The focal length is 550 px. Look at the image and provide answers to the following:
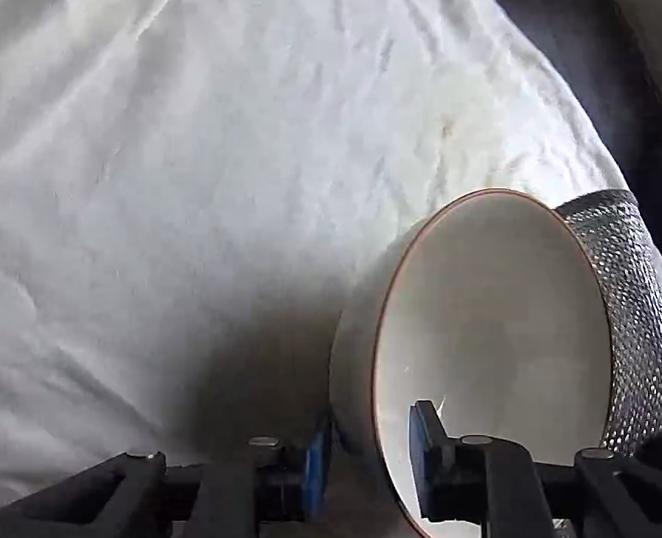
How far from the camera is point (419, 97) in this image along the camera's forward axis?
239mm

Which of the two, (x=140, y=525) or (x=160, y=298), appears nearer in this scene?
(x=140, y=525)

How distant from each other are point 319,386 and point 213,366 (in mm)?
41

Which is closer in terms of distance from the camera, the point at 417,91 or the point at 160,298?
the point at 160,298

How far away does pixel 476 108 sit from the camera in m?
0.261

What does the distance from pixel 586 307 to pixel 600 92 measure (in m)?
0.252

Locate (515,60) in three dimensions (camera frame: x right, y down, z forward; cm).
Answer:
(10.2, -11.8, 28.2)

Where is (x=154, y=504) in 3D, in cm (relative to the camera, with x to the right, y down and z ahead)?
(-2.9, 3.8, 8.2)

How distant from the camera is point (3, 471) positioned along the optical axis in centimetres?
13.1

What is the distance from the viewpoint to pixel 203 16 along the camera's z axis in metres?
0.180

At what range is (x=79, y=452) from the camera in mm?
144

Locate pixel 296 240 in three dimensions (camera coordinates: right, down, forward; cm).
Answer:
(-1.2, -1.0, 19.5)

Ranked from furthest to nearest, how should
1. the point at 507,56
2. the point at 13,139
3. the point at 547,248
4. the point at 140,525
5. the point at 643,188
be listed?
the point at 643,188 > the point at 507,56 > the point at 547,248 > the point at 13,139 > the point at 140,525

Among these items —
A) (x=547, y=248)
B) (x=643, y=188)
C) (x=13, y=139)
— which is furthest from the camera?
(x=643, y=188)

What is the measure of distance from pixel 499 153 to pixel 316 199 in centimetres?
11.5

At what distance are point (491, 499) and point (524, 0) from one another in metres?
0.323

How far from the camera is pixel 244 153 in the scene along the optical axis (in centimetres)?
18.7

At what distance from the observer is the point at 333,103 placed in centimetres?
21.1

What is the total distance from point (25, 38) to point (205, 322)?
10.8 centimetres

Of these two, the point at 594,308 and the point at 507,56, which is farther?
the point at 507,56

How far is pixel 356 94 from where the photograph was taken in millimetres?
218

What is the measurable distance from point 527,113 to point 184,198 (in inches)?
7.91

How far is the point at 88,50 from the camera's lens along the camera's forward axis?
15.3 centimetres
